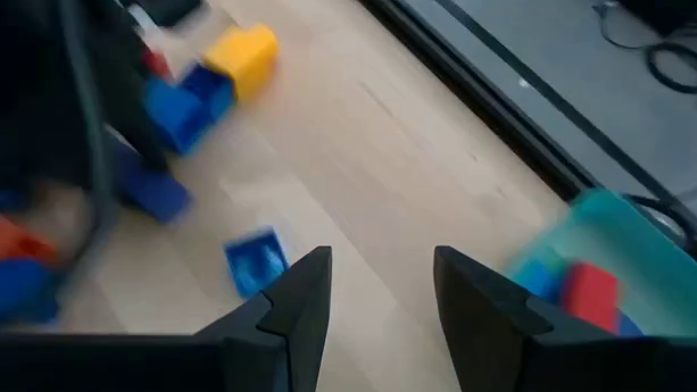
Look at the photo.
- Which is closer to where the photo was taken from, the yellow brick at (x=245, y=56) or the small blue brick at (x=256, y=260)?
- the small blue brick
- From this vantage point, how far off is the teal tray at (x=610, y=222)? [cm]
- 23 cm
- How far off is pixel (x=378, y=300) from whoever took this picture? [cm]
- 24 cm
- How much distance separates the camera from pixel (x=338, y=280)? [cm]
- 24 cm
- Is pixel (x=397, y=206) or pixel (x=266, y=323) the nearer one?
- pixel (x=266, y=323)
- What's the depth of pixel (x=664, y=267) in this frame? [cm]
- 22 cm
